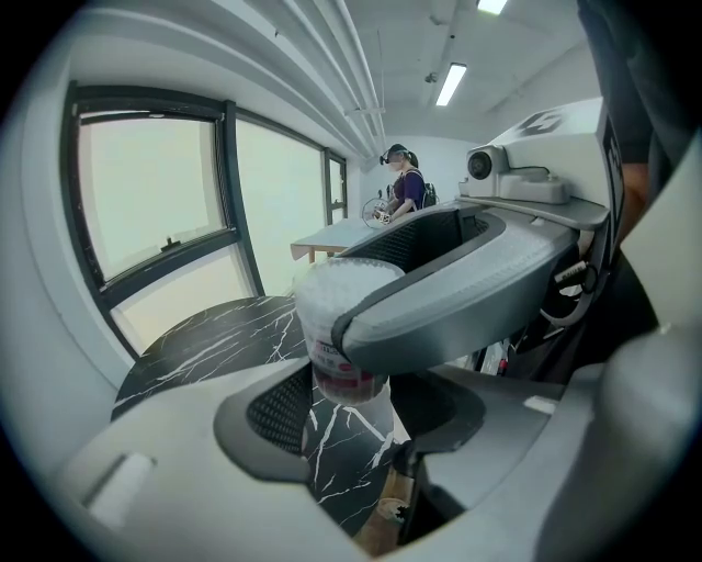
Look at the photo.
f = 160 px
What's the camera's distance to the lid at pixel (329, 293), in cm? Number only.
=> 5.5
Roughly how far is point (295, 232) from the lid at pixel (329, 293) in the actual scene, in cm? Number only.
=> 191.6
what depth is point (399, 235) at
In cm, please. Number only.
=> 12.0
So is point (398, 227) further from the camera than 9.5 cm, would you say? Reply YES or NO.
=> YES
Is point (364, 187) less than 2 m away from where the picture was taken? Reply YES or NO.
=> NO
